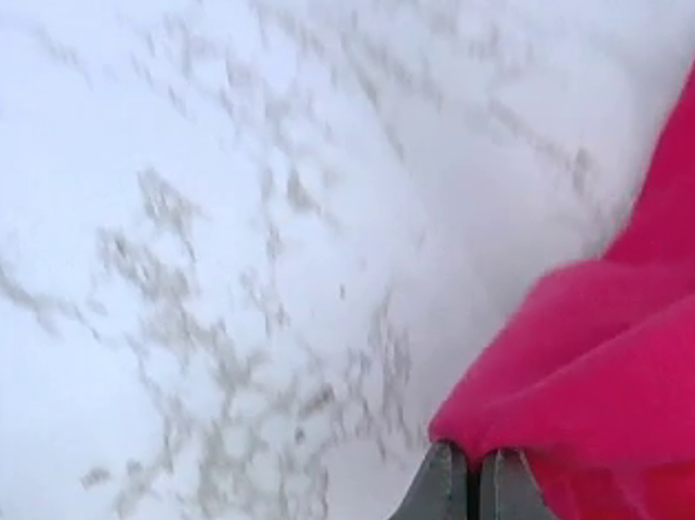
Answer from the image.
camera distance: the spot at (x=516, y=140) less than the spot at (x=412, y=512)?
no
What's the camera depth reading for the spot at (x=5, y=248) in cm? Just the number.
55.8
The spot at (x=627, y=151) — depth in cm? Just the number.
57.5
